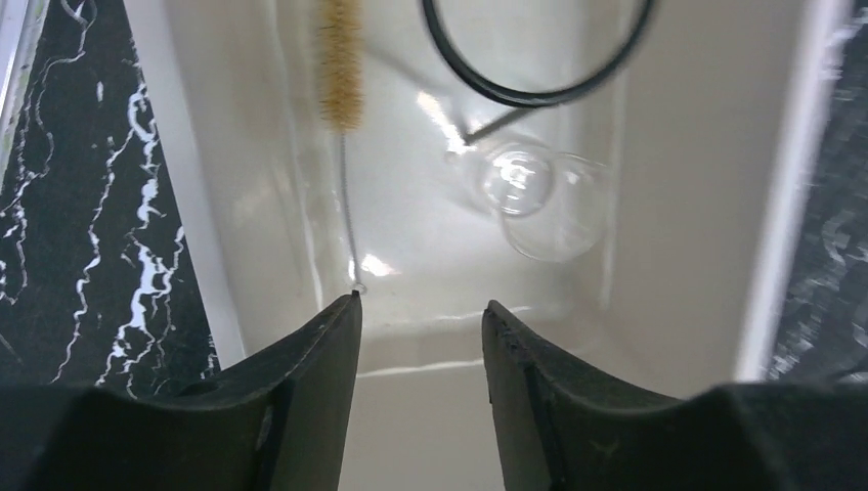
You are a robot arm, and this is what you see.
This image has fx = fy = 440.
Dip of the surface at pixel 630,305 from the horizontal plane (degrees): 87 deg
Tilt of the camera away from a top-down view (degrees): 20 deg
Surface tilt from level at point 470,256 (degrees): 1 deg
